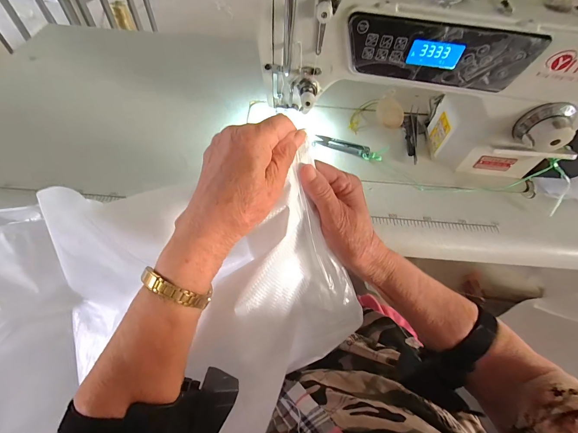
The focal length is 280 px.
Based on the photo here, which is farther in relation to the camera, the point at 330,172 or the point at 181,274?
the point at 330,172

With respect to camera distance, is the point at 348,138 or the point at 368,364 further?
the point at 348,138

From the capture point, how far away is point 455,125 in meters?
0.404

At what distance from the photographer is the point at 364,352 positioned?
0.418 m

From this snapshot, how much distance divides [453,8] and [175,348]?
41.1 centimetres

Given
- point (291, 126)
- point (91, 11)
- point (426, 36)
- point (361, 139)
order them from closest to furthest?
point (291, 126) < point (426, 36) < point (361, 139) < point (91, 11)

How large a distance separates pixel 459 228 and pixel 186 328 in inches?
14.74

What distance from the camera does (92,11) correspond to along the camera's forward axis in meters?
1.314

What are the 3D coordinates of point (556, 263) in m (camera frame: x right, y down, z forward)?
(0.384, 0.067, 0.405)

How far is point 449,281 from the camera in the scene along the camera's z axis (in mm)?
1056

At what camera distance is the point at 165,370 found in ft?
0.628

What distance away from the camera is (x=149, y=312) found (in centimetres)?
19.4

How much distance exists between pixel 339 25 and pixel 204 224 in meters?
0.259

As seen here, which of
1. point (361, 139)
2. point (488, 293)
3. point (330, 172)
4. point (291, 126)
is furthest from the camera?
point (488, 293)

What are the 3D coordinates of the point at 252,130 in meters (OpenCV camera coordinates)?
(-0.026, -0.062, 0.201)

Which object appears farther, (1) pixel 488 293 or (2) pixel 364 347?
(1) pixel 488 293

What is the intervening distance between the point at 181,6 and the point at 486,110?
7.709ft

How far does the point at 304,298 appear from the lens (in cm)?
32.6

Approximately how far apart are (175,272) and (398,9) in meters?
0.327

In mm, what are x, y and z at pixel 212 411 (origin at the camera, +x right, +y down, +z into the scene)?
(-61, 155, 224)

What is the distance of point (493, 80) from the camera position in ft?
1.051

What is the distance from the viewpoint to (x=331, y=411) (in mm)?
328

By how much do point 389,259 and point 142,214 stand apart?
0.238 metres
